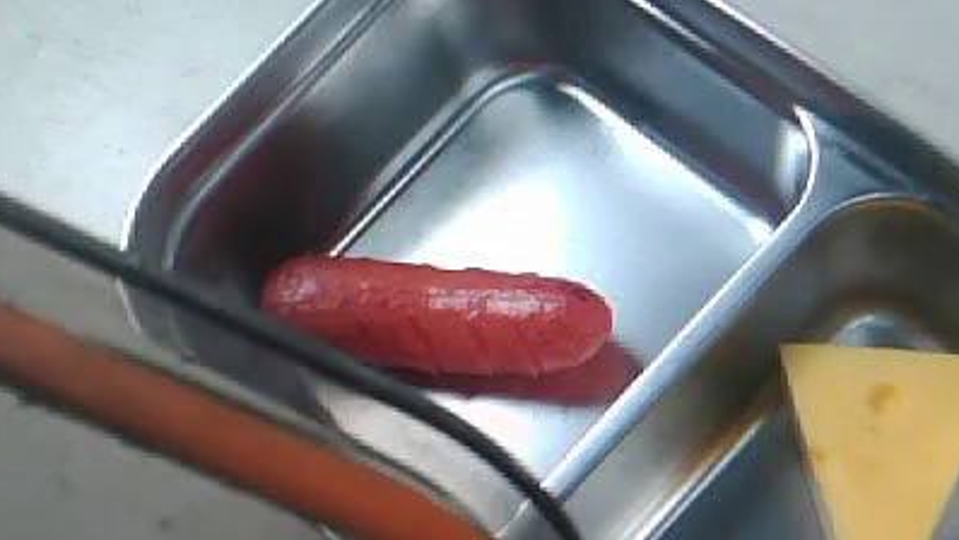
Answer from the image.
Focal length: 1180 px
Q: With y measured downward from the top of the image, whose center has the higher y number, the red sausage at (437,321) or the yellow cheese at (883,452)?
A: the yellow cheese
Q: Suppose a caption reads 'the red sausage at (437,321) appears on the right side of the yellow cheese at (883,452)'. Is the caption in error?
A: yes
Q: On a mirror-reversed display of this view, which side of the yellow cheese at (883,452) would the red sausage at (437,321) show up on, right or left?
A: right
